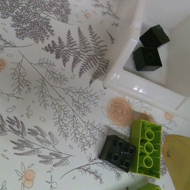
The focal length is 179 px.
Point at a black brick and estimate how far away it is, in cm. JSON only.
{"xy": [118, 153], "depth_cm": 20.7}
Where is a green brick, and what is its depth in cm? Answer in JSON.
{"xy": [146, 148], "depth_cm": 22.5}
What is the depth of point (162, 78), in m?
0.28
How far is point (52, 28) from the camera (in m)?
0.26
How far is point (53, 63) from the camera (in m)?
0.24
